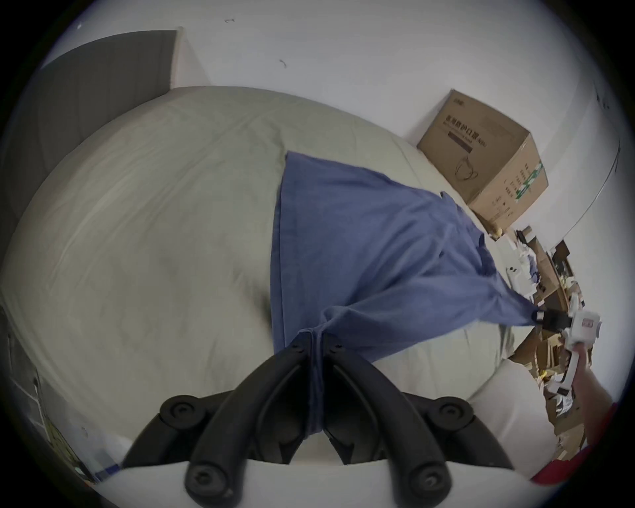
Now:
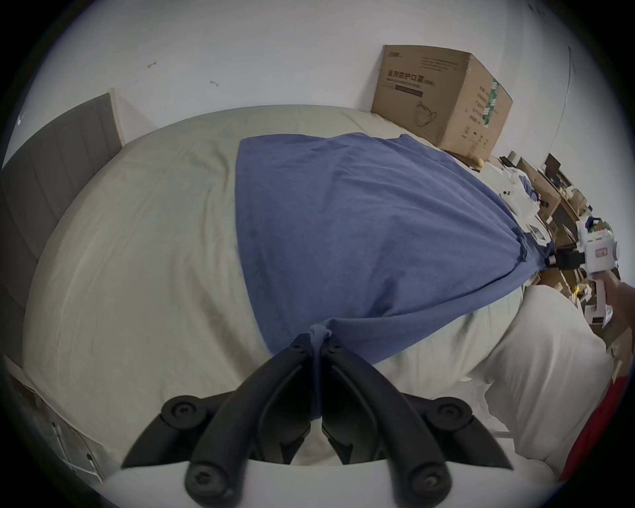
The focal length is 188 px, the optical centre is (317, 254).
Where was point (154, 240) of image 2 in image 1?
[202, 215]
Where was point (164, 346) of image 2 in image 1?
[203, 342]
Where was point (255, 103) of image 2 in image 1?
[314, 98]
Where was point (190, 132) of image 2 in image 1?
[249, 104]
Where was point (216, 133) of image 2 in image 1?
[277, 117]
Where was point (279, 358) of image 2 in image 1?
on the gripper
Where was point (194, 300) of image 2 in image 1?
[247, 302]
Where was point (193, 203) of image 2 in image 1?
[252, 190]
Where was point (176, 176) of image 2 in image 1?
[233, 149]
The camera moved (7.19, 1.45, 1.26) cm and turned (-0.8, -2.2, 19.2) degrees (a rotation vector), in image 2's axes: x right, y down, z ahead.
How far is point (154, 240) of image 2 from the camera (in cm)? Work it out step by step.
In image 1: (202, 215)
Lens distortion: too large to triangulate
Depth by eye ≈ 17.3 cm
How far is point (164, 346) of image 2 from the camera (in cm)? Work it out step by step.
In image 1: (203, 342)
Lens distortion: too large to triangulate
Depth by eye ≈ 11.1 cm
